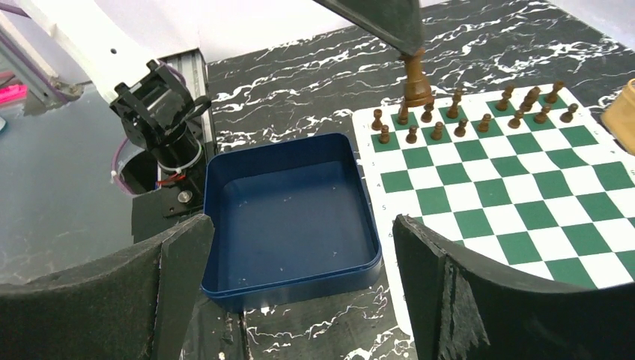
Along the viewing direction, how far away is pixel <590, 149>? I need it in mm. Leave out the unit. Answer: 424
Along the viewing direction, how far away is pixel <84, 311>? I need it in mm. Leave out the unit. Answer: 67
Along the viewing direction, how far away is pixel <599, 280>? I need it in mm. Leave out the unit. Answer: 327
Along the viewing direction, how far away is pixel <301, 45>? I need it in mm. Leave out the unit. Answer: 657
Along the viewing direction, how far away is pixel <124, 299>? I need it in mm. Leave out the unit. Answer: 81
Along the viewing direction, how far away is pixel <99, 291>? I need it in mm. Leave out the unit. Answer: 71
